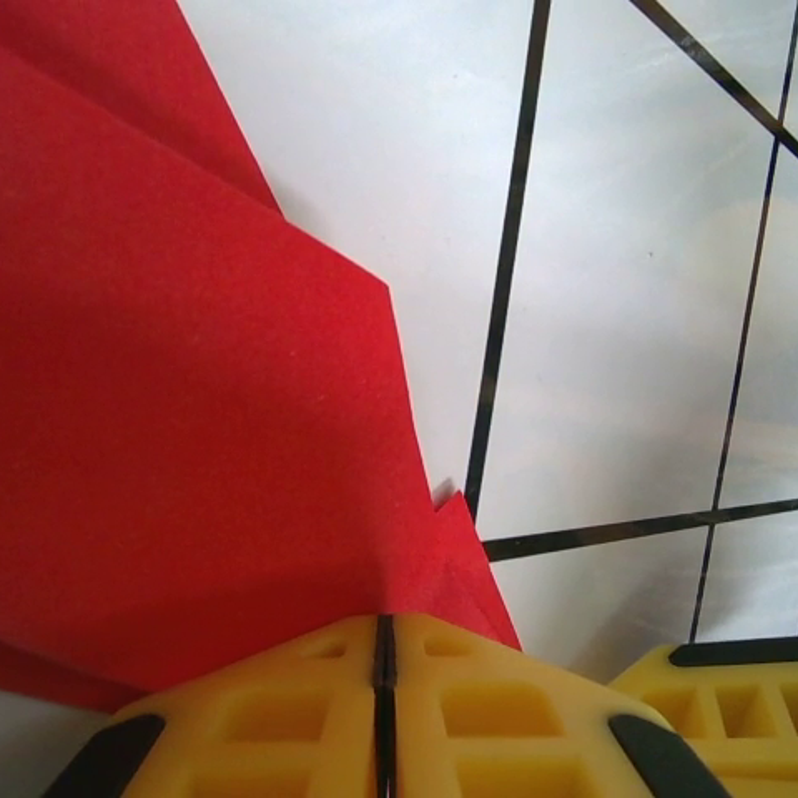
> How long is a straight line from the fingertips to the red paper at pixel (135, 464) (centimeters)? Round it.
About 5 centimeters.
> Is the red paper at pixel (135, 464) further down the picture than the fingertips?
No.
